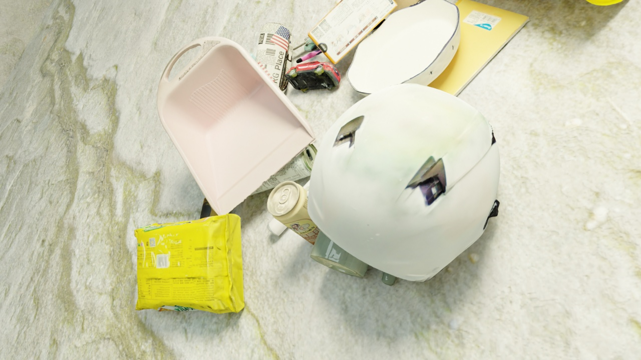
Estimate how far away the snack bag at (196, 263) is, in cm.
76.9
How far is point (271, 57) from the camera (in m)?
0.91
